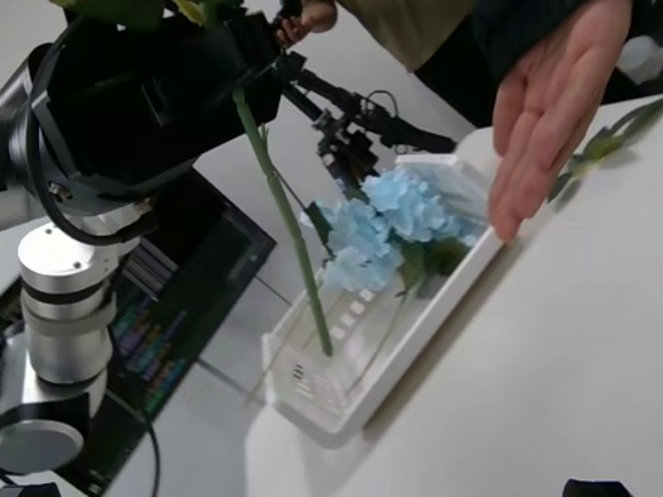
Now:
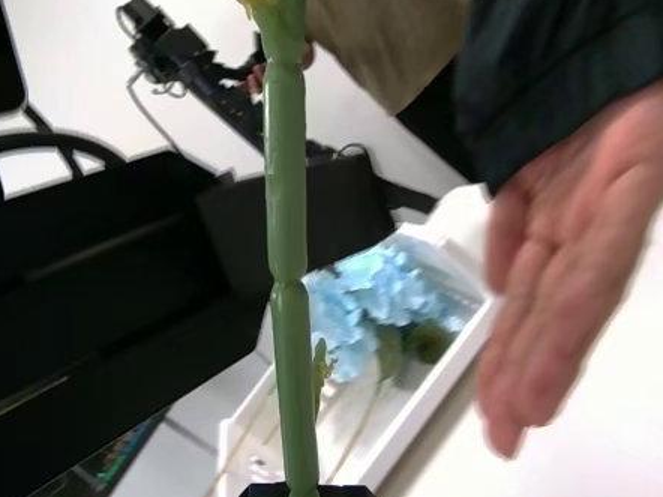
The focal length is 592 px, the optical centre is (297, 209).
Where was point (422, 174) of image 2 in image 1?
[442, 124]
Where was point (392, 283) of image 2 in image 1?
[416, 205]
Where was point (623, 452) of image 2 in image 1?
[604, 317]
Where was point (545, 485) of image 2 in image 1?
[542, 351]
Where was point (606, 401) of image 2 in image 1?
[594, 283]
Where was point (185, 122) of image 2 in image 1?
hidden
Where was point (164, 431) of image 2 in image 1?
[198, 371]
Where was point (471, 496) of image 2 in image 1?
[482, 369]
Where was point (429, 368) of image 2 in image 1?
[448, 279]
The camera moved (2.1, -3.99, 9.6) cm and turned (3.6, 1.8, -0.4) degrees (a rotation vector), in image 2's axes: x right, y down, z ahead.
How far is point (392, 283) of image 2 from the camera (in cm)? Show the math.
Same point in image 1: (416, 205)
Lens distortion: small
With the camera's turn undone = (416, 205) rotated by (-3.6, -1.8, 0.4) degrees = (397, 243)
Disparity in y = 243 - 283 = -40 px
Pixels from centre = 243 - 209 = 34 px
Depth = (focal length * move down - pixels from centre * move ahead) / disparity = (592 * (-3.99) - 34 * 9.6) / (-40) = (-2362.08 - 326.4) / (-40) = -2688.48 / (-40) = 67.2 cm
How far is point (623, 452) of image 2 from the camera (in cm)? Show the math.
Same point in image 1: (604, 317)
Lens distortion: small
With the camera's turn undone = (604, 317) rotated by (-3.6, -1.8, 0.4) degrees = (584, 356)
Disparity in y = 356 - 452 = -96 px
Pixels from centre = 356 - 209 = 147 px
Depth = (focal length * move down - pixels from centre * move ahead) / disparity = (592 * (-3.99) - 147 * 9.6) / (-96) = (-2362.08 - 1411.2) / (-96) = -3773.28 / (-96) = 39.3 cm
